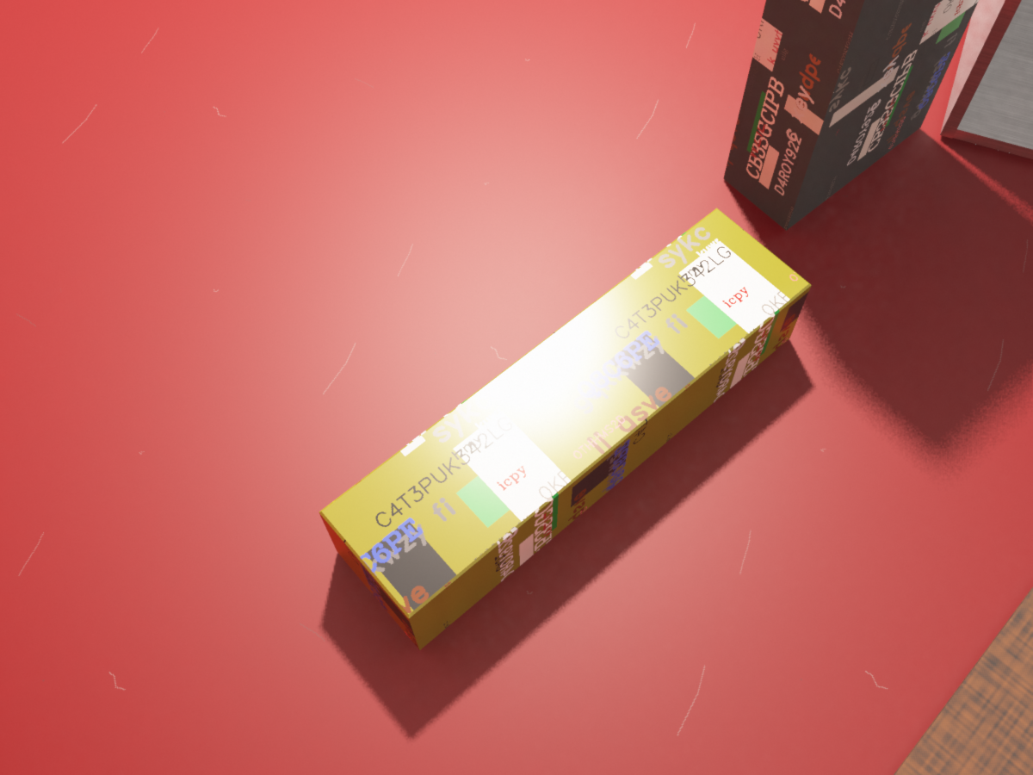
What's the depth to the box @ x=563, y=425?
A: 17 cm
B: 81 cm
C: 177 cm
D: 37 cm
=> D: 37 cm
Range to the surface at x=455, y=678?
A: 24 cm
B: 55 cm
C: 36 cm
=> C: 36 cm
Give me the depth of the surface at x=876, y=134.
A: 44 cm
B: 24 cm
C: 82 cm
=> A: 44 cm
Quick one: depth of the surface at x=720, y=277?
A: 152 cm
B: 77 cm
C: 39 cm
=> C: 39 cm
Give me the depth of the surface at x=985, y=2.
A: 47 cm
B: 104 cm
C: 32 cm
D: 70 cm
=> A: 47 cm
